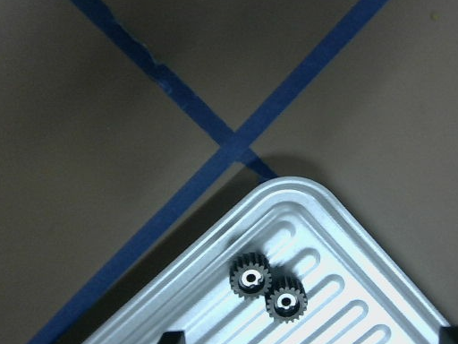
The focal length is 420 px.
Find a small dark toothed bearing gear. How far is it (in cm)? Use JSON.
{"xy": [250, 273], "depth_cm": 20.8}
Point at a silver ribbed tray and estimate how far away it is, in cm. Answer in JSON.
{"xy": [363, 342], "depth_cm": 22.8}
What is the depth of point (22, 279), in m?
0.213
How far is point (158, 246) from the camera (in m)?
0.214
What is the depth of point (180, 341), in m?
0.138
